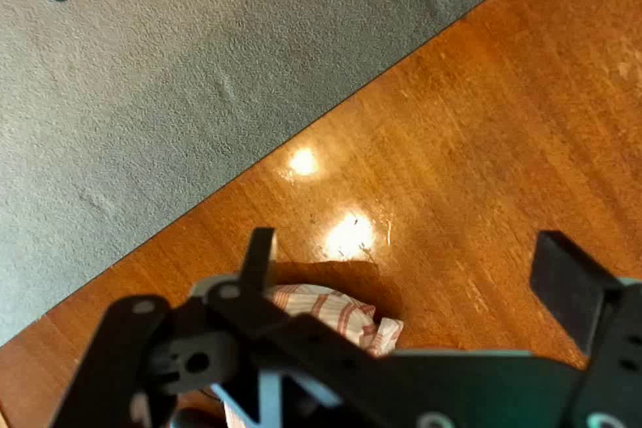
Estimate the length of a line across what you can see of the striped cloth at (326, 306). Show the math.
Physical span: about 12.9 cm
Edges: (282, 285), (396, 341)
Span in the image = sqrt((396 - 282)^2 + (341 - 285)^2) = 127 px
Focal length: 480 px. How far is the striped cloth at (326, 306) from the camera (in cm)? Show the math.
Depth = focal length * physical span / span in the image = 480 * 12.9 / 127 = 48.8 cm
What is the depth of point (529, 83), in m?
0.41
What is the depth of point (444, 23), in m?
1.21
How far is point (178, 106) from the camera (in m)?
1.42
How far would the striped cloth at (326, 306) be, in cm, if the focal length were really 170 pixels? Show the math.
Depth = focal length * physical span / span in the image = 170 * 12.9 / 127 = 17.3 cm
